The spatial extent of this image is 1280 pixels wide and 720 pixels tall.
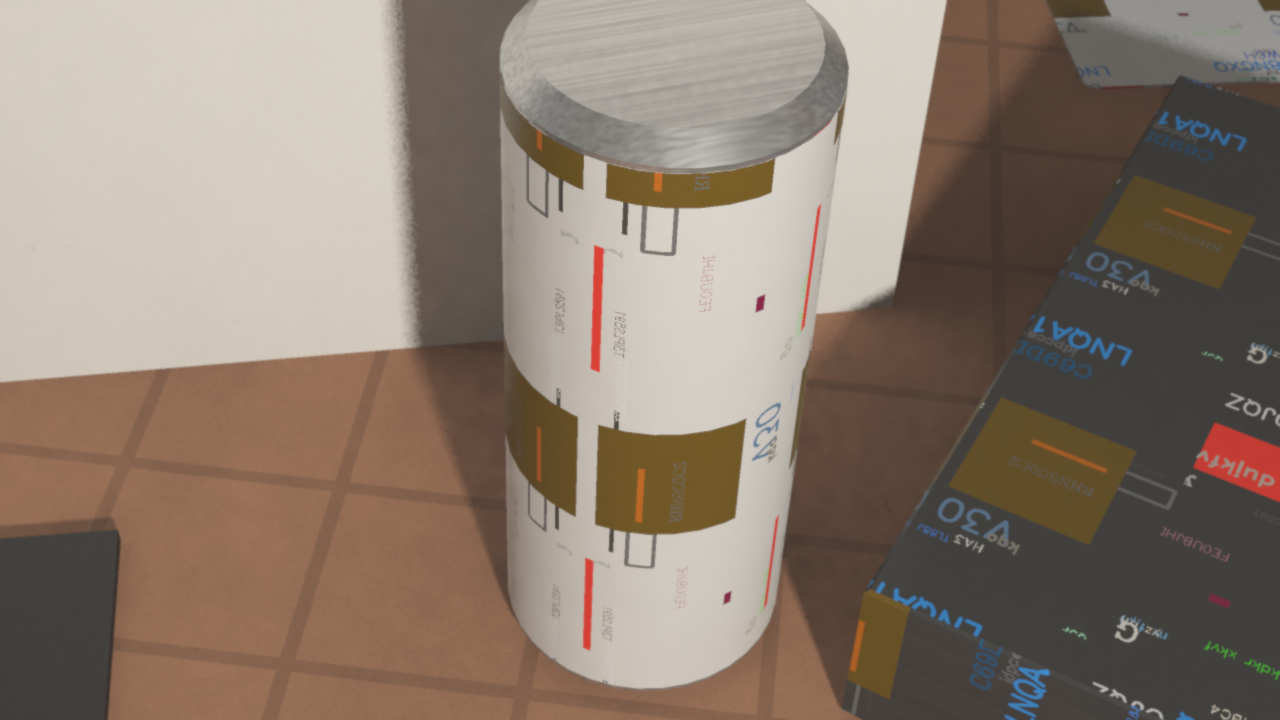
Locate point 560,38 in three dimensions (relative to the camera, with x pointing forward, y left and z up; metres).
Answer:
(0.288, 0.012, 0.048)

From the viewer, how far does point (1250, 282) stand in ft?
1.316

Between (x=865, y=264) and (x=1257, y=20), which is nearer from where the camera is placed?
(x=865, y=264)

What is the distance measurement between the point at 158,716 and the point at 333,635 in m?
0.036

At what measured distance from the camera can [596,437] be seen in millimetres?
315

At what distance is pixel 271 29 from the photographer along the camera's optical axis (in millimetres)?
366

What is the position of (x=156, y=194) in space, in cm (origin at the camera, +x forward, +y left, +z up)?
(38.9, 9.8, 3.3)

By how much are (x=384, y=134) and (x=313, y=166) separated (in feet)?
0.053

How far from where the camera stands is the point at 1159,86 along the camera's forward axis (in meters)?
0.511

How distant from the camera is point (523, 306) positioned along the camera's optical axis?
309 mm

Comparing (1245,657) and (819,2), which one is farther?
(819,2)

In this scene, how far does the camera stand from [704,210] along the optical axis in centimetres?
27.9

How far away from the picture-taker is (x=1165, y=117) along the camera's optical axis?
44.1 cm

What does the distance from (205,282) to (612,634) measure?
123 millimetres

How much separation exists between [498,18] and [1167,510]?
157 millimetres

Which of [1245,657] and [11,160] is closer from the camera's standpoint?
[1245,657]

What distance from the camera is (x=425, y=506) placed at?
397mm
